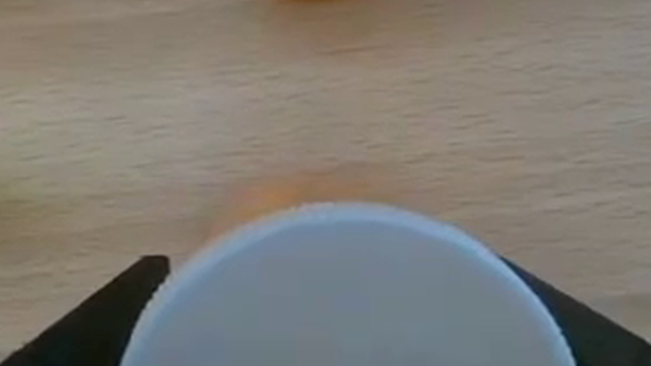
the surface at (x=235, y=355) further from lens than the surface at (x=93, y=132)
no
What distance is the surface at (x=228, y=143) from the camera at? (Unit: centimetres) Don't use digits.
fourteen centimetres
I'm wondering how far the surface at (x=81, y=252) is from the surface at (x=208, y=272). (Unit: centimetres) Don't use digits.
seven centimetres
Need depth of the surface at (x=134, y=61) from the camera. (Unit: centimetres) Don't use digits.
fourteen centimetres
